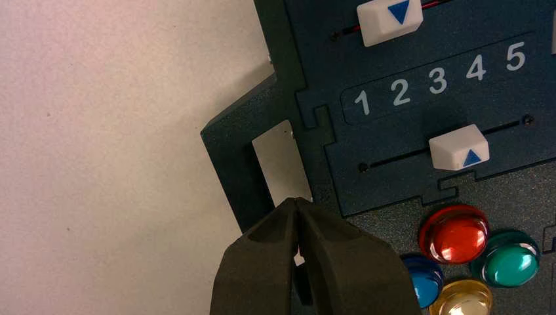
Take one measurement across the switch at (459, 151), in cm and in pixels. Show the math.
Actual span ≈ 1.5 cm
Edge pixels: (453, 131), (465, 167)
Span in pixels = sqrt((465 - 453)^2 + (167 - 131)^2) = 38 px
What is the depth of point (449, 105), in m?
0.111
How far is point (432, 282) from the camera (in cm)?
13.7
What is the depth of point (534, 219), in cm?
13.4
